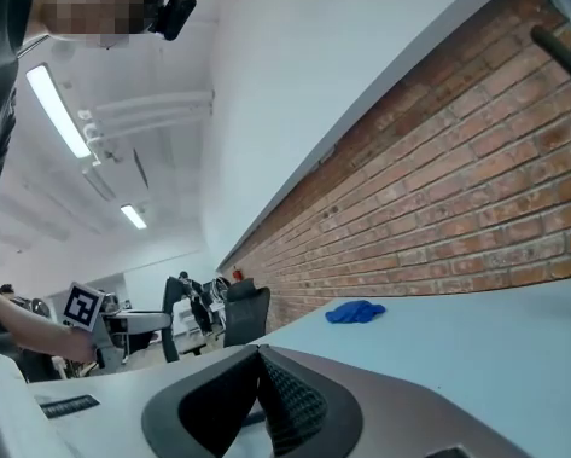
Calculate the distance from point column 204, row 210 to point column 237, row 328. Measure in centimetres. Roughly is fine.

264 cm.

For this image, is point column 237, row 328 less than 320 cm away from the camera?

Yep.

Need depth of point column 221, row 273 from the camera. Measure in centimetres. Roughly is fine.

424 cm.

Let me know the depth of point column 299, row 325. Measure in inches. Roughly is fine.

29 in.

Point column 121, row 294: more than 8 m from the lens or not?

Nope.

